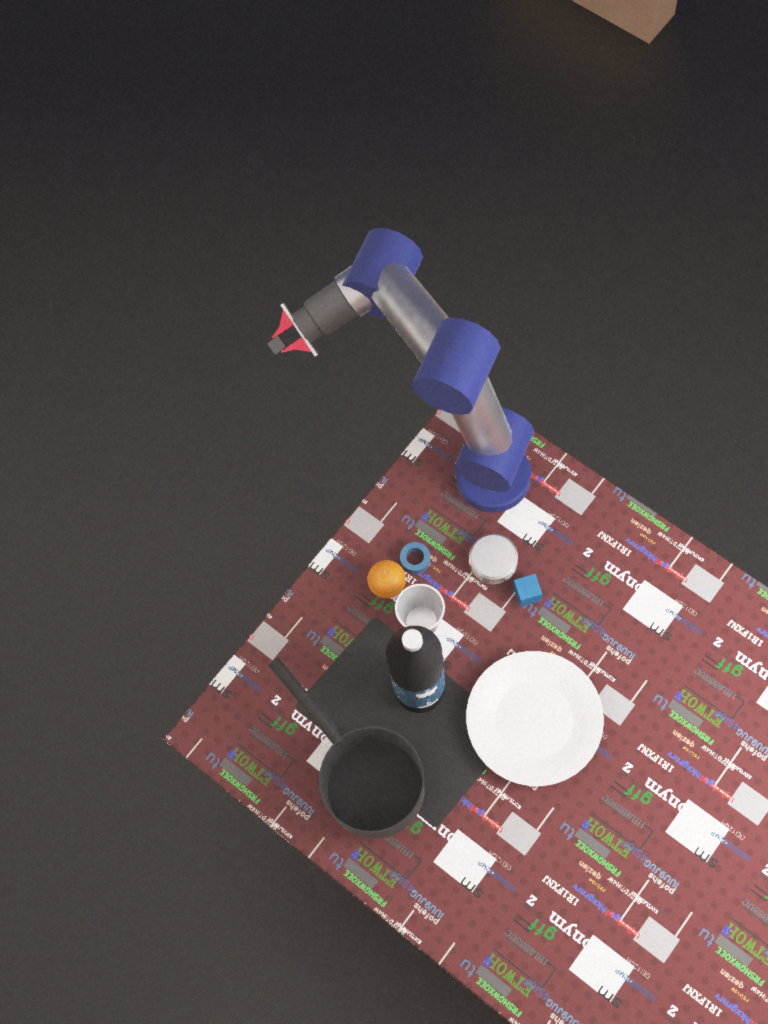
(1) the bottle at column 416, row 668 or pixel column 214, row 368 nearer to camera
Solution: The bottle at column 416, row 668
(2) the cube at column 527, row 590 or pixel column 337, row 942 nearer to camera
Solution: The cube at column 527, row 590
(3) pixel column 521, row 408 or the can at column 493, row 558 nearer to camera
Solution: The can at column 493, row 558
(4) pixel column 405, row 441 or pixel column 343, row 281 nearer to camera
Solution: Pixel column 343, row 281
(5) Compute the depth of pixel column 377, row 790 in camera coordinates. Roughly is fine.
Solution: 2.2 m
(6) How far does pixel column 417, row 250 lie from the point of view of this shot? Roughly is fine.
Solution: 2.3 m
